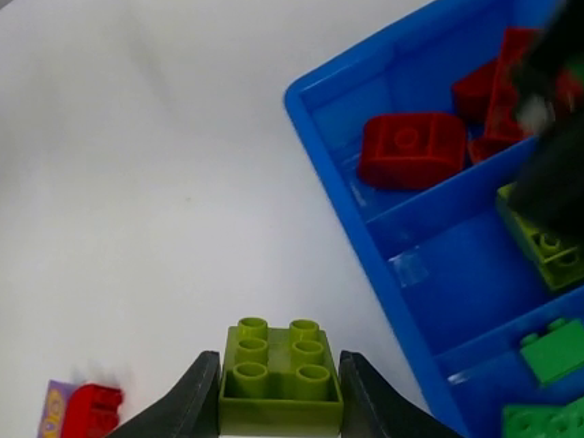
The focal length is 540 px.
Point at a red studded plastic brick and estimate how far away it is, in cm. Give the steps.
Position in the image: (411, 152)
Edges: (362, 150), (464, 150)
Size in pixels = 464 - 362 = 102 px
Real size ≈ 5.9 cm
Depth = focal length × real size / size in pixels = 540 × 5.9 / 102 = 31.2 cm
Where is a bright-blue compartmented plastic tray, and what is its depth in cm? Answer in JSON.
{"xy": [460, 292], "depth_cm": 31.7}
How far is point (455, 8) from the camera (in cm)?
29.2
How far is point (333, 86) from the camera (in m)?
0.308
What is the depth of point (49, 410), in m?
0.363
